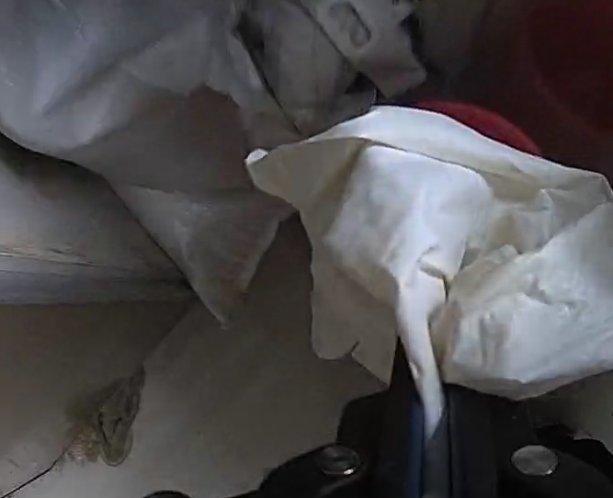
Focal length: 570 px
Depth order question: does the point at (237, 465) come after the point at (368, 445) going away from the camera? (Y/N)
Y
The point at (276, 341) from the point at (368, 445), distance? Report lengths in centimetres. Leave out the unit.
62.7
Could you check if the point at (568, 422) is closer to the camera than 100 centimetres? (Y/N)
Y
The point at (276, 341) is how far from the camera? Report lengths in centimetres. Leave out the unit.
70.9
